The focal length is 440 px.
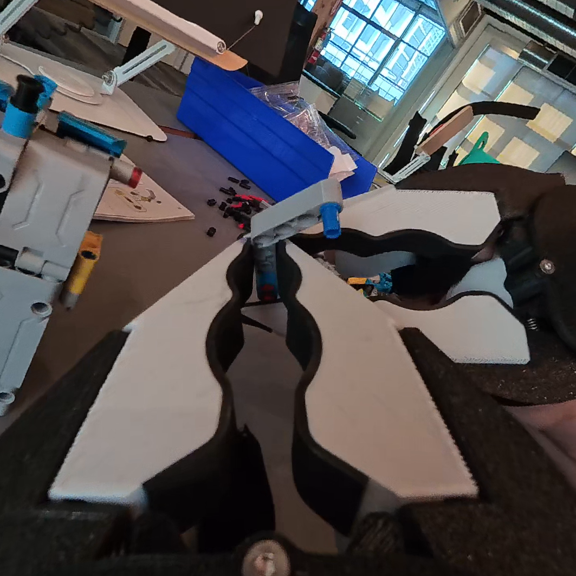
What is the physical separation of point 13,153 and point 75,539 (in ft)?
0.354

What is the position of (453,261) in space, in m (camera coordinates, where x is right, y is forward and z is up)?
(0.066, 0.179, 0.011)

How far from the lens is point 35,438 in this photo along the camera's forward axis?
0.070m

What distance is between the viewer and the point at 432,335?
0.152 meters

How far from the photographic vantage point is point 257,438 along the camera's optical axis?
24.7 cm

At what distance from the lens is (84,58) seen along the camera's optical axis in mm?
3024

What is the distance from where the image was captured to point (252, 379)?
287 mm

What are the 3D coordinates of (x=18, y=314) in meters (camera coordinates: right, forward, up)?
(-0.094, 0.148, -0.009)

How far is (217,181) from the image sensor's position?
1.831 ft

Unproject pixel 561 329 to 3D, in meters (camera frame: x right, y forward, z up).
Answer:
(0.096, 0.158, -0.015)

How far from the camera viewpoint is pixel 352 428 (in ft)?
0.242

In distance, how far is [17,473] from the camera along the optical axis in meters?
0.064

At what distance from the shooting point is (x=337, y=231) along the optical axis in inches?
4.72
